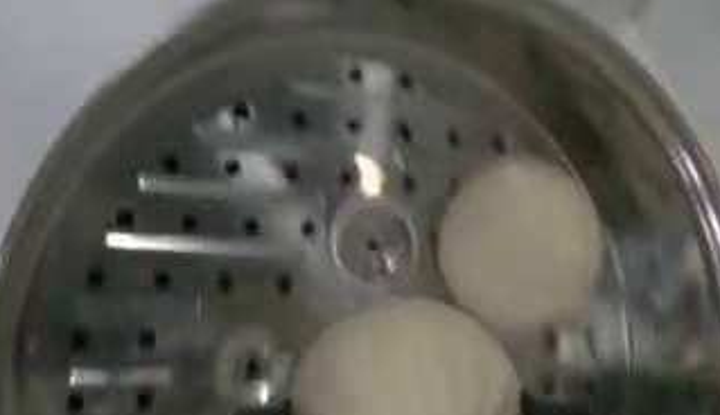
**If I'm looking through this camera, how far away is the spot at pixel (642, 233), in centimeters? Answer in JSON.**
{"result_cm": 34.3}

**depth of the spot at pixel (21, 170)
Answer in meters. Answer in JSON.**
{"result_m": 0.413}

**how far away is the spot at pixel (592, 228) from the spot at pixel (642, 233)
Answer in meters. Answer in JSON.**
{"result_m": 0.041}

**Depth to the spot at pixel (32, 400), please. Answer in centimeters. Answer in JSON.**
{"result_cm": 26.6}

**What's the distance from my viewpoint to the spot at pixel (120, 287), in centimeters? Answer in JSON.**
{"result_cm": 28.4}

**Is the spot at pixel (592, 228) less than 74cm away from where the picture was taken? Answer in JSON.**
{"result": true}

